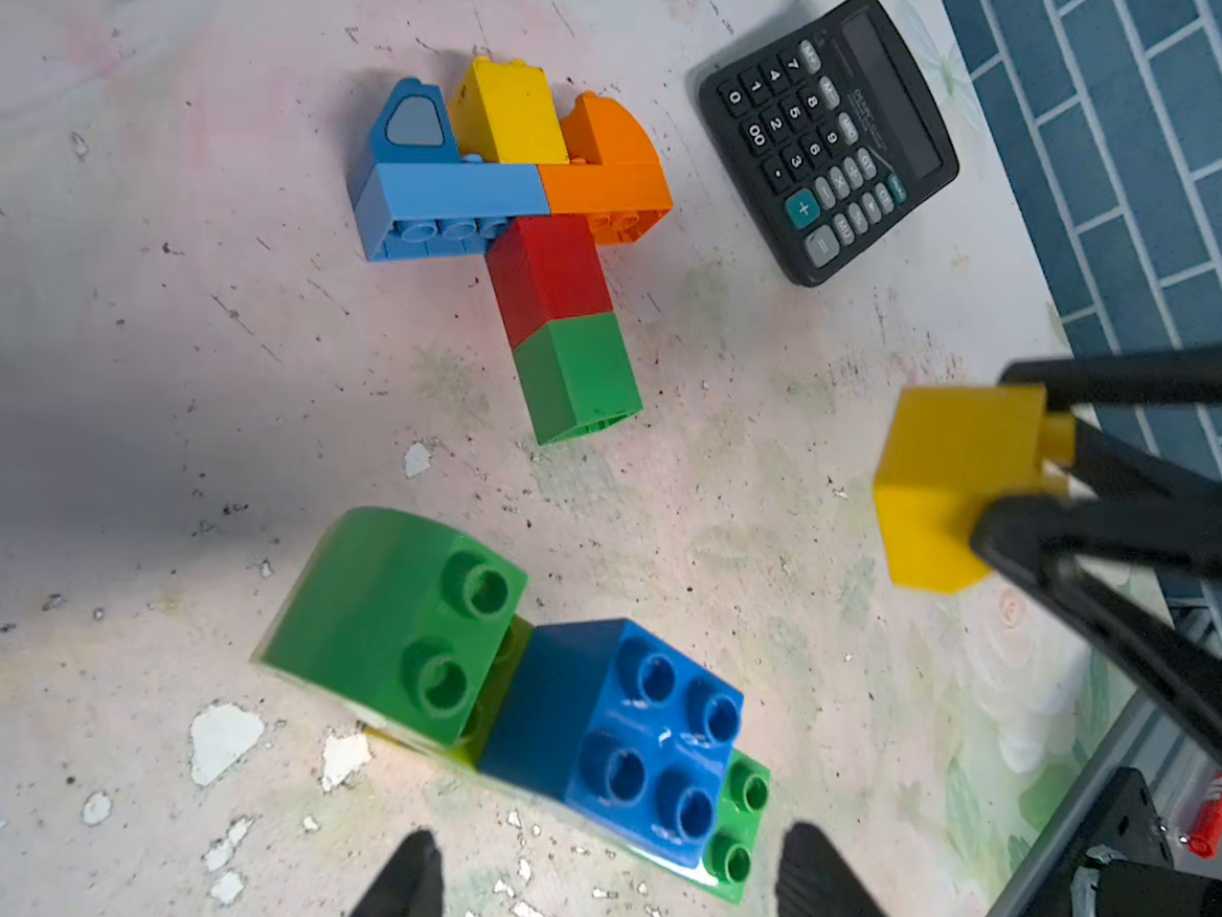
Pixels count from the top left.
(1) How wide is the lime brick at (575, 368) from the gripper's point of view?
A. 71 mm
B. 43 mm
Solution: B. 43 mm
(2) Camera distance of the yellow brick at (505, 115)?
A. 265 mm
B. 391 mm
Solution: A. 265 mm
(3) Estimate the real-world distance between the yellow brick at (505, 115) and the calculator at (827, 128).
A. 140 mm
B. 321 mm
C. 486 mm
D. 212 mm
Solution: D. 212 mm
(4) How far off is the calculator at (827, 128) from whoever took this picture?
A. 748 mm
B. 394 mm
C. 208 mm
D. 1417 mm
Solution: B. 394 mm
